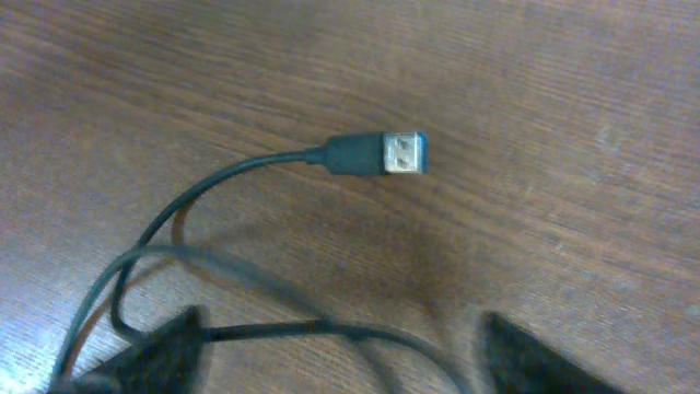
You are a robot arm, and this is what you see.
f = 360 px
Work out which of point (634, 198) and point (91, 203) is closer to the camera. -> Point (634, 198)
From the camera, how far is point (677, 282)? -> About 5.0 inches
what depth is point (668, 192) at -> About 5.2 inches
Need depth of point (159, 51) from the camera. -> About 7.4 inches
What is the distance between the camera and point (298, 127)? -> About 6.5 inches
